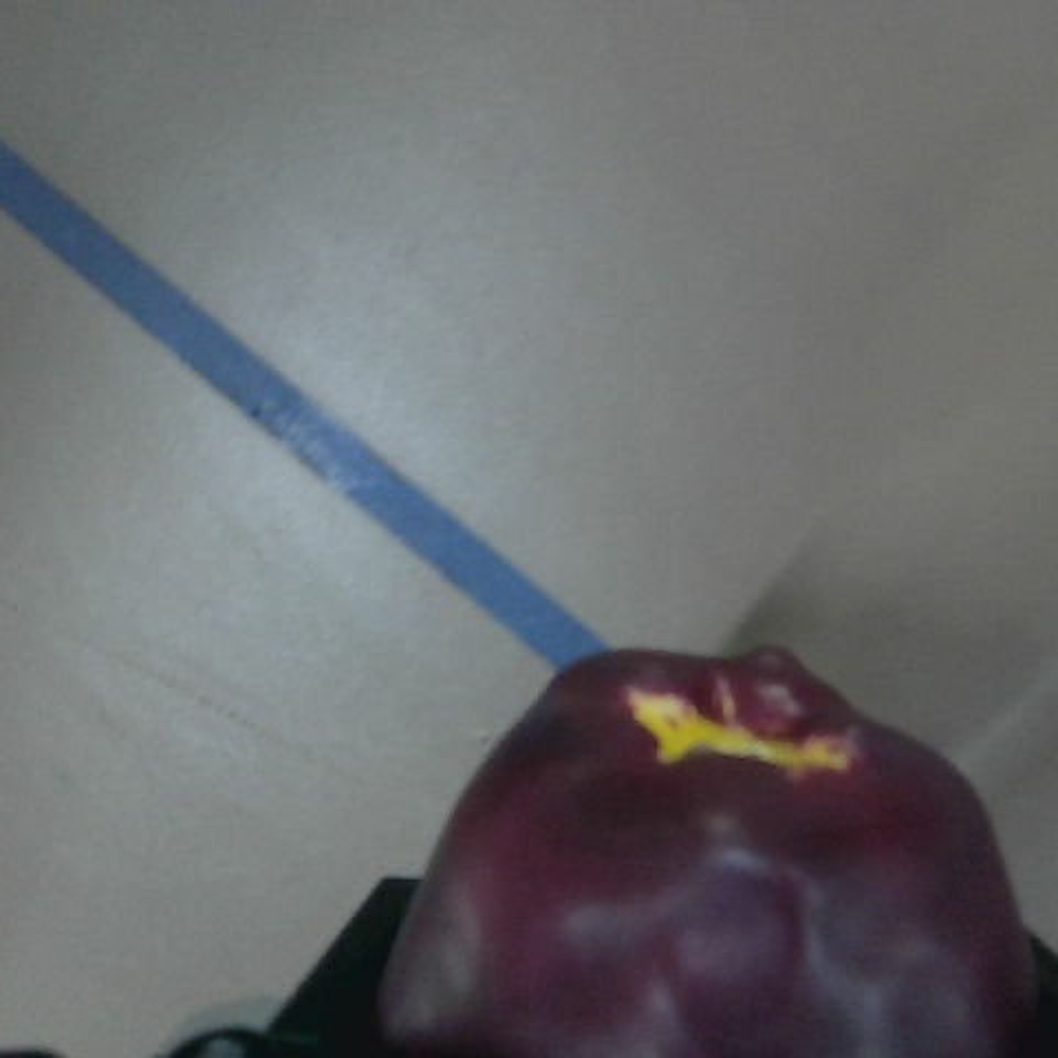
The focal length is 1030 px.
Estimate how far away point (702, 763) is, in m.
0.14
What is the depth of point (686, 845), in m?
0.12
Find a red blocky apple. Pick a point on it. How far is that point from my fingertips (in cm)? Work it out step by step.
Where the fingertips would meet: pixel (661, 898), depth ~ 16.0 cm
Red blocky apple: pixel (697, 860), depth ~ 12.4 cm
Ahead = object depth - fingertip depth = 12.4 - 16.0 = -3.6 cm
Right of the fingertips ~ 0.2 cm
Down from the fingertips ~ -1.8 cm
Straight-line distance = sqrt(ahead**2 + right**2 + down**2) = sqrt((-3.6)**2 + 0.2**2 + (-1.8)**2) = 4.0 cm
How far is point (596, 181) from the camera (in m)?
0.17
